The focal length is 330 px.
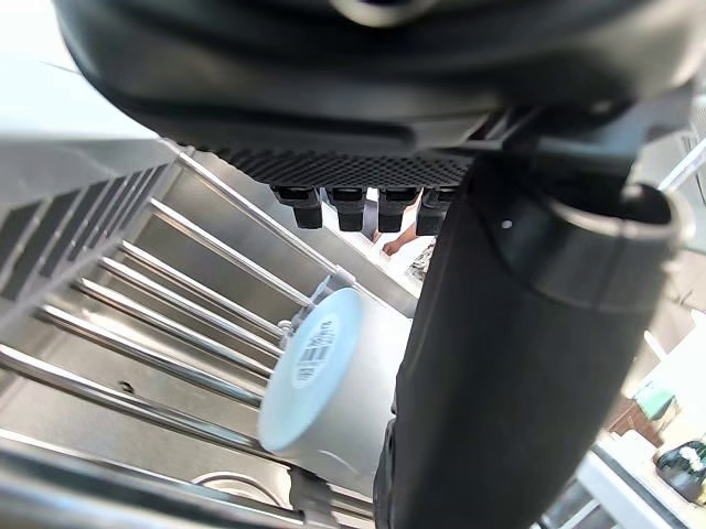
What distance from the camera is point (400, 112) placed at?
46 millimetres

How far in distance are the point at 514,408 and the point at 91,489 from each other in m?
0.094

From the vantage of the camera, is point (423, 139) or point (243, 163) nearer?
point (423, 139)

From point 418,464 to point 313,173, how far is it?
69 millimetres

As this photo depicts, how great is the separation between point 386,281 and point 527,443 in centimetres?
31.6

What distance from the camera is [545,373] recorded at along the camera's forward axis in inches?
1.97

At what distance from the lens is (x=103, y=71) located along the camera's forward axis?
43mm

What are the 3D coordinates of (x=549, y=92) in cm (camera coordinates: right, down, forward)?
(2.3, -2.4, 4.3)

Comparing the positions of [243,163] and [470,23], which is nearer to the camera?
[470,23]

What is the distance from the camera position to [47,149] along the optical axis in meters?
0.117

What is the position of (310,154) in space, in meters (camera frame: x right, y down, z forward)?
(-0.012, -0.026, 0.069)

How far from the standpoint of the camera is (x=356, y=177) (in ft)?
0.260

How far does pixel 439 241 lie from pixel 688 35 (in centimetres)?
4.2

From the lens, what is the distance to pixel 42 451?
71 mm

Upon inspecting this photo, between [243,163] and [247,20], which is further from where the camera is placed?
[243,163]

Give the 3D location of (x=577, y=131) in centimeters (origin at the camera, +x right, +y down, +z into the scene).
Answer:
(2.9, -2.0, 4.6)

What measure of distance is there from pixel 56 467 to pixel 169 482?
49 mm

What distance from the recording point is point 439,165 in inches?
2.63

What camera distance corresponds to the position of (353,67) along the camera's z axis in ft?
0.135

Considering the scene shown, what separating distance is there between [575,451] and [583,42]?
0.059 meters

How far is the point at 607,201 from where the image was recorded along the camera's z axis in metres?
0.047
